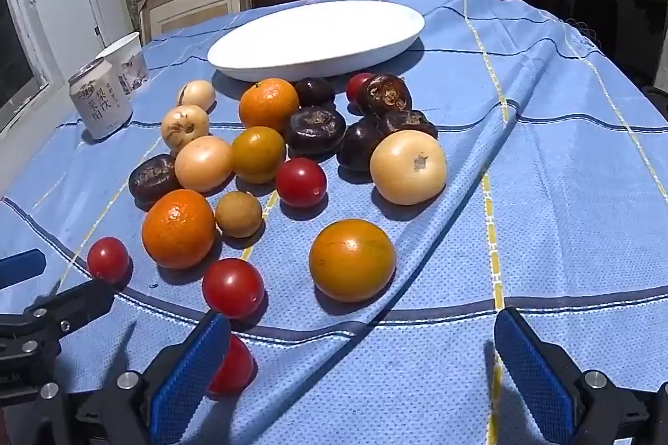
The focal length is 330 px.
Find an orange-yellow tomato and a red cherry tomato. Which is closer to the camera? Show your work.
Orange-yellow tomato: pixel (351, 256), depth ≈ 13.1 cm
Red cherry tomato: pixel (301, 180), depth ≈ 17.6 cm
Compare the depths: 13.1 < 17.6
Closer to the camera: orange-yellow tomato
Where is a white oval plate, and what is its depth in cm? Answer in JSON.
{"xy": [324, 38], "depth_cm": 37.1}
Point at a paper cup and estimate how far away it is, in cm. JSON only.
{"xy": [124, 53], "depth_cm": 30.5}
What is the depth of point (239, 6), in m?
1.091
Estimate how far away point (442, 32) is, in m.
0.379
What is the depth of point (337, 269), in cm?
13.0
